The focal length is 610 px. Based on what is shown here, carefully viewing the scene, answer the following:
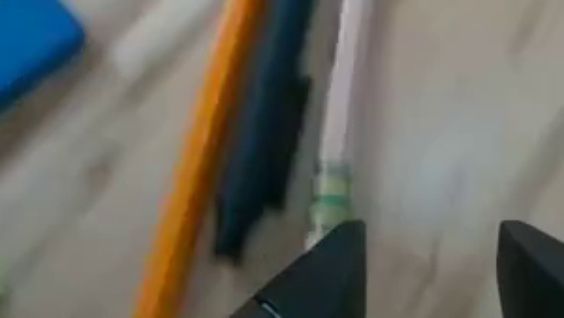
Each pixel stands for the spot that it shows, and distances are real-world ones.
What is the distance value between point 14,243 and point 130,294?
25 mm

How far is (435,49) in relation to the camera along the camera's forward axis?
0.134 m

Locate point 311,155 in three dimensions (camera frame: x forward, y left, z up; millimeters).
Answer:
(129, -6, 1)

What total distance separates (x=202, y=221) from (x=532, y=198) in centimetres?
6.9

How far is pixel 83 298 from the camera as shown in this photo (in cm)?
12.6

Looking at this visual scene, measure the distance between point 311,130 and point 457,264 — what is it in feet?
0.136

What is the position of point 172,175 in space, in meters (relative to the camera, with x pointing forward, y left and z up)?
(0.130, 0.022, -0.003)

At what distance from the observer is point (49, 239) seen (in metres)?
0.129

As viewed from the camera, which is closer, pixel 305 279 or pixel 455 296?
pixel 305 279

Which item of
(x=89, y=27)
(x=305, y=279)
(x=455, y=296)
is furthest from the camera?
(x=89, y=27)

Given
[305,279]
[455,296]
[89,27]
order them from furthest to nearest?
[89,27], [455,296], [305,279]

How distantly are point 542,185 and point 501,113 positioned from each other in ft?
0.059

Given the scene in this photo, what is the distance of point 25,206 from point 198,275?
0.037 m

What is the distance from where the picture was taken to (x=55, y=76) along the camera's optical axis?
0.138 m

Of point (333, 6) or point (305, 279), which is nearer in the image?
point (305, 279)

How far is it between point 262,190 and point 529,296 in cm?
5.9

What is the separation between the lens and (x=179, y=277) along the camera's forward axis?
12.4 centimetres

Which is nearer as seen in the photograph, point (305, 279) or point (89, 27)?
point (305, 279)

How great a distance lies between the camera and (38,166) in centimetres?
13.3

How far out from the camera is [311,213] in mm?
126

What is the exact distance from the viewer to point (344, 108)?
131 millimetres

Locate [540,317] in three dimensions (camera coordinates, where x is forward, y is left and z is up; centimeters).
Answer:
(7.9, -3.5, -2.2)

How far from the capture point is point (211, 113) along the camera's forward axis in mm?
130
